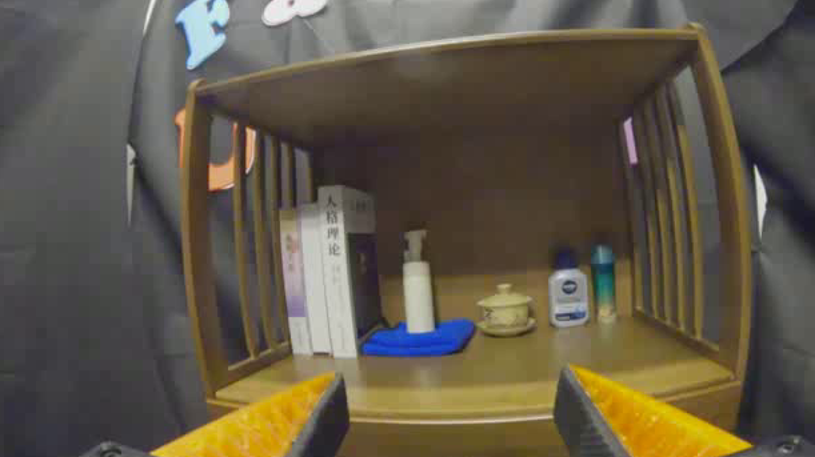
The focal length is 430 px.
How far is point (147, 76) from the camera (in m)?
1.07
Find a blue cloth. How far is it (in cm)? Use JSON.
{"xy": [391, 341], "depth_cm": 56.4}
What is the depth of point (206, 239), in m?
0.42
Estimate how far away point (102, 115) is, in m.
0.94
